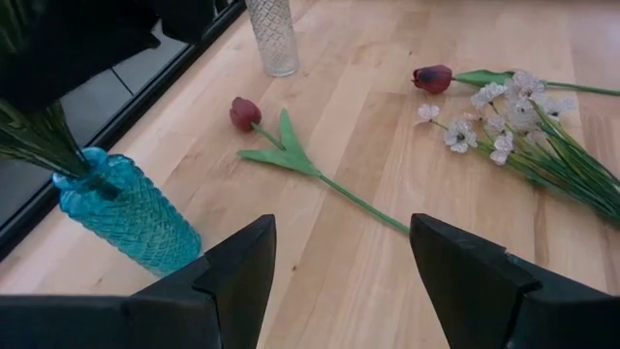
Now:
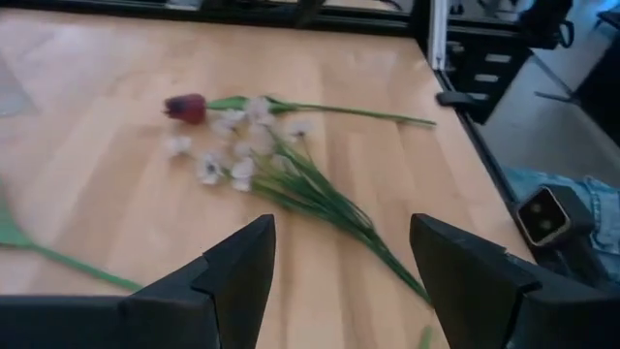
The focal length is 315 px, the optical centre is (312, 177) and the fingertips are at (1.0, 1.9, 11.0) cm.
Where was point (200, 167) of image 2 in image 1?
[448, 135]
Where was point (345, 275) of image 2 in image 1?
[612, 271]
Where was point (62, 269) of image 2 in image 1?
[343, 199]
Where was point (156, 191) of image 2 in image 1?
[407, 150]
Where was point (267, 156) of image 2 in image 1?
[521, 132]
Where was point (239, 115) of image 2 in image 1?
[500, 89]
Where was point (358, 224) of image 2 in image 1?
out of view
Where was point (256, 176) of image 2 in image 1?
[512, 151]
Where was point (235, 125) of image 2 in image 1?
[493, 99]
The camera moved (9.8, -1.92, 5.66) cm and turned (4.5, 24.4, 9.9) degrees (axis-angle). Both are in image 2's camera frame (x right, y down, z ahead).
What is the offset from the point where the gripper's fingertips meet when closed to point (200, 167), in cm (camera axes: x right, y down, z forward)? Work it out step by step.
Match in image 1: (448, 135)
Lens distortion: small
Without the rotation = (448, 135) rotated by (-4.5, -24.4, -9.9) degrees = (300, 153)
Disparity in x = 300 - 200 = 100 px
Pixels from centre = 300 - 312 = -12 px
Depth = (focal length * move right - pixels from centre * move ahead) / disparity = (315 * 9.8 - (-12) * 5.66) / 100 = (3087 - (-67.92)) / 100 = 3154.92 / 100 = 31.5 cm
Right of the camera = (x - centre x) * depth / focal length = (200 - 312) * 31.5 / 315 = -11.2 cm
Down from the camera = (y - centre y) * depth / focal length = (167 - 177) * 31.5 / 315 = -1.0 cm
From the fingertips = (right, down, depth) - fingertips = (-11.2, -1.0, 31.5) - (1.0, 1.9, 11.0) = (-12.2, -2.9, 20.5) cm
Between the fingers? no
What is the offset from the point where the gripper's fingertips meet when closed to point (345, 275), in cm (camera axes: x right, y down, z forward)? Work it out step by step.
Match in image 1: (612, 271)
Lens distortion: small
Without the rotation = (612, 271) rotated by (-4.5, -24.4, -9.9) degrees = (435, 241)
Disparity in x = 435 - 345 = 90 px
Pixels from centre = 435 - 312 = 123 px
Depth = (focal length * move right - pixels from centre * move ahead) / disparity = (315 * 9.8 - 123 * 5.66) / 90 = (3087 - 696.18) / 90 = 2390.82 / 90 = 26.6 cm
Right of the camera = (x - centre x) * depth / focal length = (345 - 312) * 26.6 / 315 = 2.8 cm
Down from the camera = (y - centre y) * depth / focal length = (275 - 177) * 26.6 / 315 = 8.3 cm
From the fingertips = (right, down, depth) - fingertips = (2.8, 8.3, 26.6) - (1.0, 1.9, 11.0) = (1.8, 6.4, 15.6) cm
Between the fingers? no
